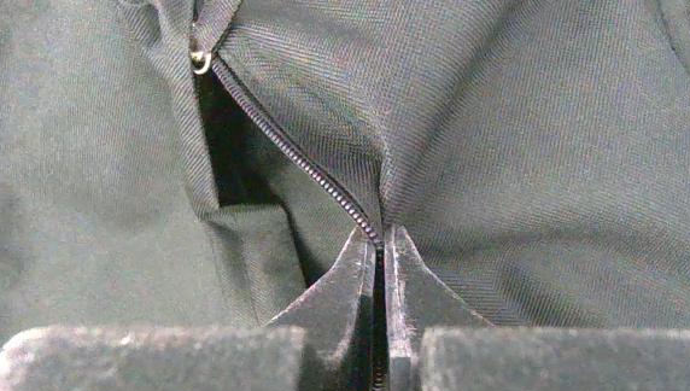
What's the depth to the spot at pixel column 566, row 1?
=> ~19.1 centimeters
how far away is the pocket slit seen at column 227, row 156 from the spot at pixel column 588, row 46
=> ~14.5 centimeters
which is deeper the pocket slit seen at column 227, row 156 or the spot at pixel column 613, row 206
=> The pocket slit seen at column 227, row 156
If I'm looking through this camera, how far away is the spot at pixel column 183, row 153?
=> ~19.1 centimeters
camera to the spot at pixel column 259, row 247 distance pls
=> ~21.3 centimeters
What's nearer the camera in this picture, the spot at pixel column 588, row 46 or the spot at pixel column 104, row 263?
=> The spot at pixel column 588, row 46
